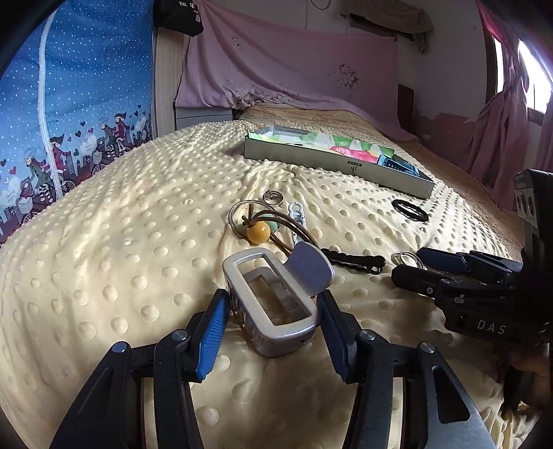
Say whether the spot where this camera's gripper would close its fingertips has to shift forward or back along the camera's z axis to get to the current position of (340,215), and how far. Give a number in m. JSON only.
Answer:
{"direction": "forward", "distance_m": 0.071}

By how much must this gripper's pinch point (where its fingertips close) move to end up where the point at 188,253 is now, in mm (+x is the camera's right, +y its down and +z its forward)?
(-60, -26, 12)

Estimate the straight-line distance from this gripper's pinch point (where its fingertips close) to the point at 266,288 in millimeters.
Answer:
7

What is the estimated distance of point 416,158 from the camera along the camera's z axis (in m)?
0.931

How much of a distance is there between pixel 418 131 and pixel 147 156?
2.016 meters

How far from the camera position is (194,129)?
0.533m

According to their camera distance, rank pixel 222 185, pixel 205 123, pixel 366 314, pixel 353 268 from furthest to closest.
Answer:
pixel 205 123 > pixel 222 185 > pixel 353 268 > pixel 366 314

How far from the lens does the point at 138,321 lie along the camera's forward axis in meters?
0.097

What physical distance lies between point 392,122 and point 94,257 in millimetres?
1976

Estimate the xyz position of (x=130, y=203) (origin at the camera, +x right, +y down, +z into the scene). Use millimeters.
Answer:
(-155, -41, 192)

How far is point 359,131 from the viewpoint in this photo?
3.039 ft

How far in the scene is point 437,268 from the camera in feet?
0.521

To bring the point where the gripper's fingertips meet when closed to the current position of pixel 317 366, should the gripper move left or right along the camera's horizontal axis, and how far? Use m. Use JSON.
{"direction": "right", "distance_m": 0.023}

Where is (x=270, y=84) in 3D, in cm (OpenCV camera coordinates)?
(-2.1, -108.6, 119.2)

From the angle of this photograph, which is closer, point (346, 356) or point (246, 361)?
point (346, 356)

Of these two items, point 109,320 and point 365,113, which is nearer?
point 109,320

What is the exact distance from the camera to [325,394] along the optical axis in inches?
3.16

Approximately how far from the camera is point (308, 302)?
10.7 centimetres

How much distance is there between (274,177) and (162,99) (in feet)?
4.366

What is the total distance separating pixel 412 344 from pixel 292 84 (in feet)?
5.436

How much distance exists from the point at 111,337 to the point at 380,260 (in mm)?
198

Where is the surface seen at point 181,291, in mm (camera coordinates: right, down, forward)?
(-56, 31, 119)

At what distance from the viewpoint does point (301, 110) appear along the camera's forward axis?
117.1cm

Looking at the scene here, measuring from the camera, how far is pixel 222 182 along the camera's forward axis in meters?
0.252

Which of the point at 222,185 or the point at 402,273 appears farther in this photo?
the point at 222,185

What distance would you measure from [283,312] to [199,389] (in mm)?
67

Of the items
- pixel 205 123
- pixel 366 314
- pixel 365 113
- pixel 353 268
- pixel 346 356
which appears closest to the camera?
pixel 346 356
